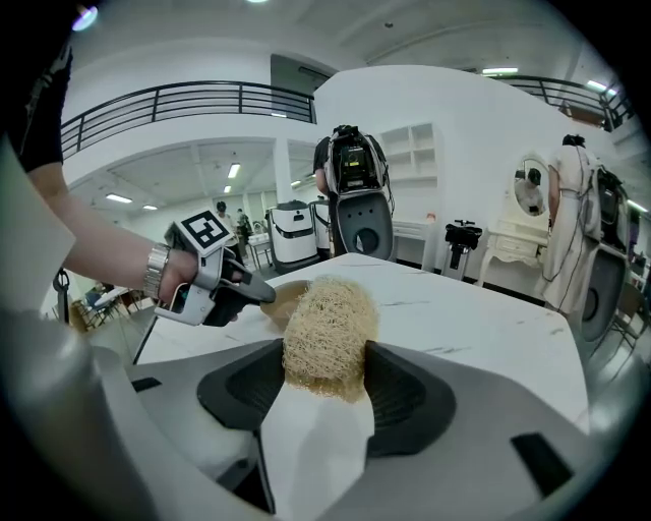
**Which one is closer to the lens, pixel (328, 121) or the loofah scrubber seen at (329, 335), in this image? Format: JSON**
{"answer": "loofah scrubber seen at (329, 335)"}

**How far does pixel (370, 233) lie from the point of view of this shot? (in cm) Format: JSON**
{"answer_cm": 93}

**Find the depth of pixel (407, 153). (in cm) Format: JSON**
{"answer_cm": 151}

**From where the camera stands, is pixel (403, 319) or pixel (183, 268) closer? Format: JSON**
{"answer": "pixel (183, 268)"}

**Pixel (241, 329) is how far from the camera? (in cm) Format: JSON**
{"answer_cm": 26}

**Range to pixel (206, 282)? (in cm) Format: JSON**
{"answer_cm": 16}

